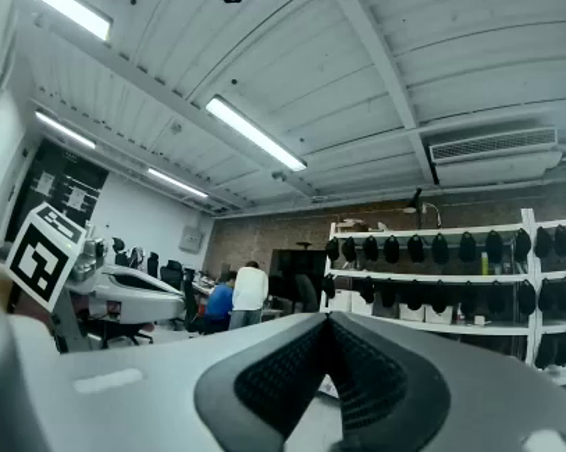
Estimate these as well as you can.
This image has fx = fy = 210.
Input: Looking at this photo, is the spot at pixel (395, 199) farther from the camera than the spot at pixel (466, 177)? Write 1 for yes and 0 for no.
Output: 1
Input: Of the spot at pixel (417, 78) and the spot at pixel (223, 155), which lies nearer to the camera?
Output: The spot at pixel (417, 78)
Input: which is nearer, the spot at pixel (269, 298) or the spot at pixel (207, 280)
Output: The spot at pixel (269, 298)
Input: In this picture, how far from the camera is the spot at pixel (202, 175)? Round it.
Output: Approx. 14 feet
